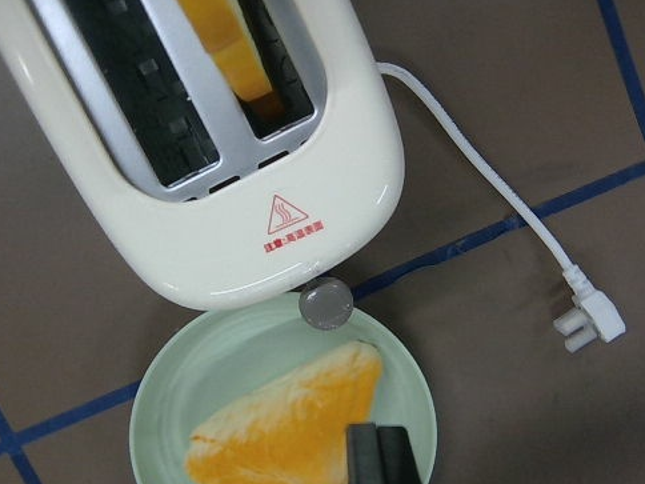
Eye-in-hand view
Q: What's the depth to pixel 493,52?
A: ~39.5 centimetres
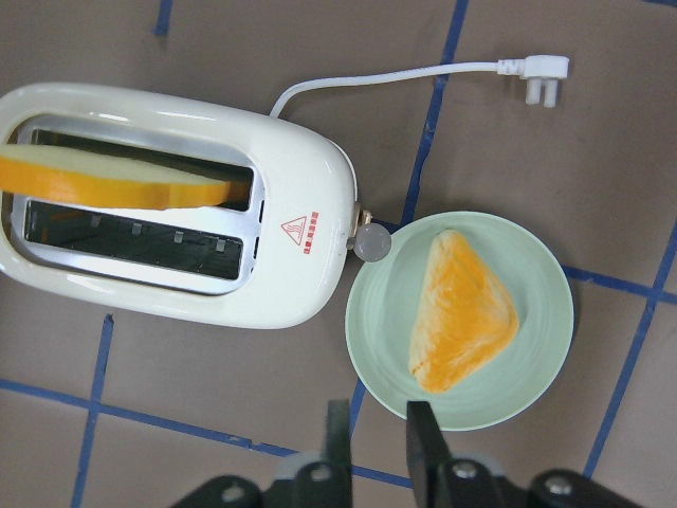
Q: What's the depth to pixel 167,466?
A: ~48.4 centimetres
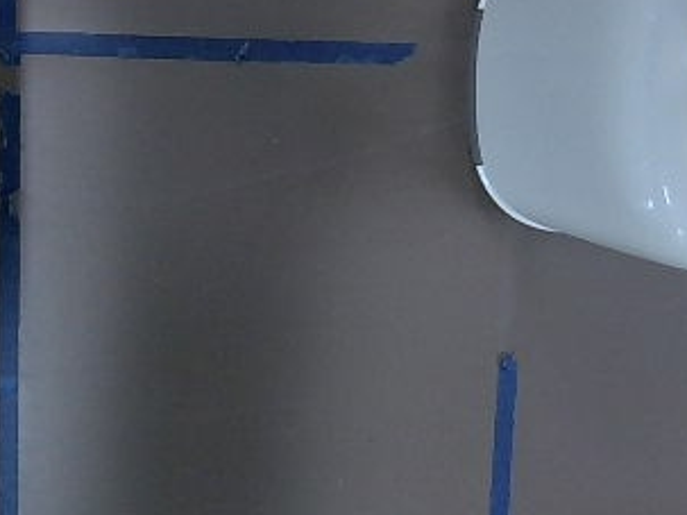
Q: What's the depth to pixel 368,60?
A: ~48.3 centimetres
